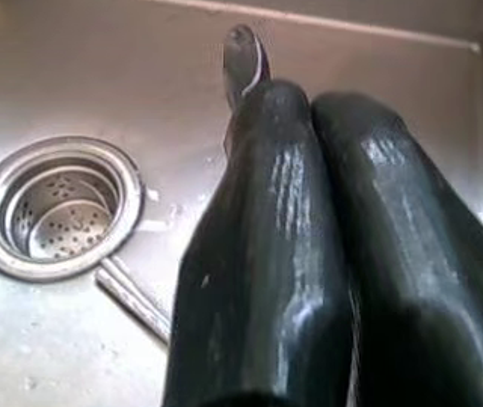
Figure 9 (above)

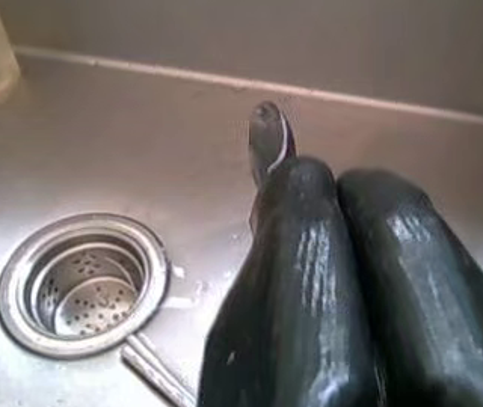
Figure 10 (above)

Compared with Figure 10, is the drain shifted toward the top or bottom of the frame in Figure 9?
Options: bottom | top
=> top
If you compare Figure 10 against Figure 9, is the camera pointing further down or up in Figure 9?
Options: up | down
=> down
